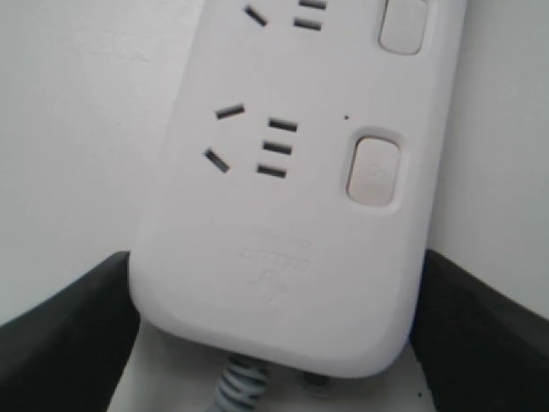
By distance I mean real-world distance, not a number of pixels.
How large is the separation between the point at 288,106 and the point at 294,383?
0.257ft

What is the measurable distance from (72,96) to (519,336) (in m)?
0.140

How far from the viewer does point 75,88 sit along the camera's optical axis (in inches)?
5.75

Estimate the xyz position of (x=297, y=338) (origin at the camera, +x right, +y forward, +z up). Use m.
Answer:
(0.005, 0.103, -0.030)

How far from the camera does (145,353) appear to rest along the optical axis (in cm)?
13.3

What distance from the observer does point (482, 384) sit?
88 millimetres

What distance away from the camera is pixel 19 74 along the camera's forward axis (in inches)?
5.78

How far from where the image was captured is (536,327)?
8.0cm

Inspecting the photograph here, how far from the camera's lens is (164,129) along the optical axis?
14.4 cm

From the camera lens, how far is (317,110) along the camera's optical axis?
114 mm

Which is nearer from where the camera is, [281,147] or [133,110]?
[281,147]

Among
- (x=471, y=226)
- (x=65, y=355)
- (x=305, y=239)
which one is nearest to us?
(x=65, y=355)

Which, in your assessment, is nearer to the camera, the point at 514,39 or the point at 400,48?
the point at 400,48

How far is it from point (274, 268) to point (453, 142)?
76 millimetres

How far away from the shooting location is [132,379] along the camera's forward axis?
0.433 ft

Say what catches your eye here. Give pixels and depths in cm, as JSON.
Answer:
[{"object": "power strip", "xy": [281, 211], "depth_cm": 10.8}, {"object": "switch", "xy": [374, 171], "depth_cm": 11.2}]

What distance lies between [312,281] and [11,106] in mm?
114

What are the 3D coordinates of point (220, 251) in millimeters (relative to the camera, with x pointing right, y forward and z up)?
(-13, 106, -11)
